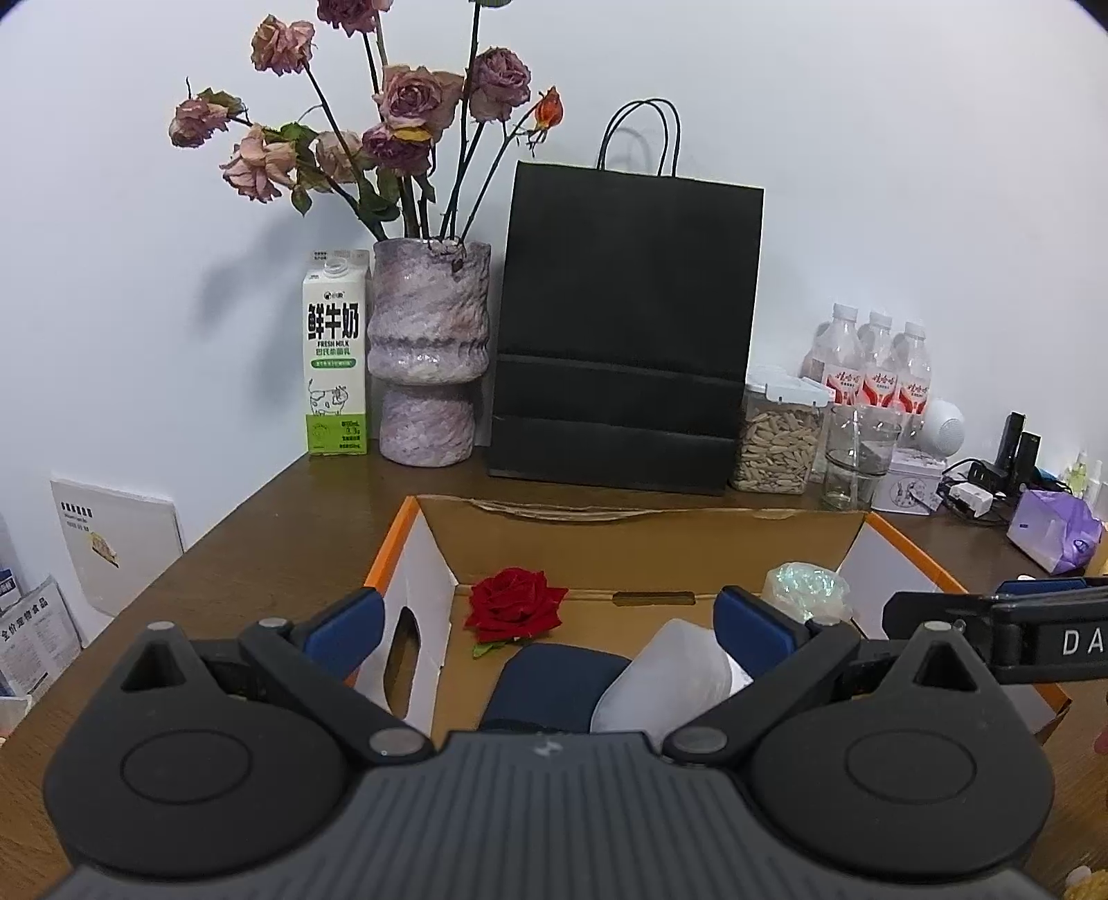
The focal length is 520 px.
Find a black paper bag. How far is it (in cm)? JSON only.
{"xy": [629, 276], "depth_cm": 48.3}
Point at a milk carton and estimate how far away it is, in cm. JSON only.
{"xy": [336, 282], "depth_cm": 50.5}
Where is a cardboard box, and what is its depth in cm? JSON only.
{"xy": [675, 557], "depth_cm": 33.9}
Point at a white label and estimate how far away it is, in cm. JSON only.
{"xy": [840, 379], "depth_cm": 55.2}
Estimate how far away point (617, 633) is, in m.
0.312
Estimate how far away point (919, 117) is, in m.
0.466
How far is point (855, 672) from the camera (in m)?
0.080
